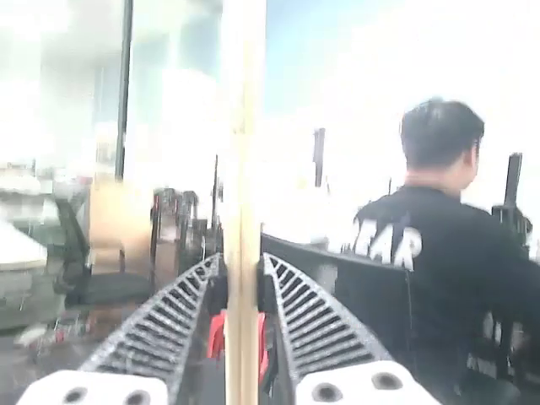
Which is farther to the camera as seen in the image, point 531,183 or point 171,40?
point 171,40

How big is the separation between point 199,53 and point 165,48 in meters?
0.269

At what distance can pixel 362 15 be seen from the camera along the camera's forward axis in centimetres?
244.3

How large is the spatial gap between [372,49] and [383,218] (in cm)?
184.7

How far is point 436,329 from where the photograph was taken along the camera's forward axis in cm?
74.0

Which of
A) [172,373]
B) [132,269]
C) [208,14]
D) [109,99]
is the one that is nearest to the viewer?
[172,373]

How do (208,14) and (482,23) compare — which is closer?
(482,23)

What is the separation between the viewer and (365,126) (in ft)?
7.695

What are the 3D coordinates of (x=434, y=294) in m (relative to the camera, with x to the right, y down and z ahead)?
(0.325, 0.186, 0.737)

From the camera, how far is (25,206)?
82.09 inches

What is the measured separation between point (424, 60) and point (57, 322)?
2356 millimetres

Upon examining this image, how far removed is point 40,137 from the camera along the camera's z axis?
7.582 ft

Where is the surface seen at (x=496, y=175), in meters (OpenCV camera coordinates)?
(1.089, -0.104, 1.814)

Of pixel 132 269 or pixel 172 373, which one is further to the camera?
pixel 132 269

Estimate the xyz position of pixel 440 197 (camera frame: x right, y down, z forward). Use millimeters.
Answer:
(360, 0, 794)

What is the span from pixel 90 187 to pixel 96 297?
0.646m

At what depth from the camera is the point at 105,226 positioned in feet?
6.711

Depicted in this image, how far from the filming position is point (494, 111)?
1.867 meters

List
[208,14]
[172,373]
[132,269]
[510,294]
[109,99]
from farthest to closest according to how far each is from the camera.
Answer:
1. [208,14]
2. [109,99]
3. [132,269]
4. [510,294]
5. [172,373]

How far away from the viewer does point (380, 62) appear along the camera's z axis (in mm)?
2318

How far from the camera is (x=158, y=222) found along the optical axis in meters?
2.162

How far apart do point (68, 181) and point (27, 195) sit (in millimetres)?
237

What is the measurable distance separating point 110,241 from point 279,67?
68.15 inches
